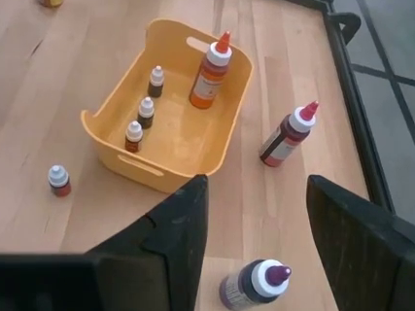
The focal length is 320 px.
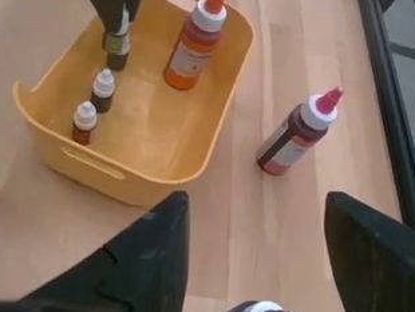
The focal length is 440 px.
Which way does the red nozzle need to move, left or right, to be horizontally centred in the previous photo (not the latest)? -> left
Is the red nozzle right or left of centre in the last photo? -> right
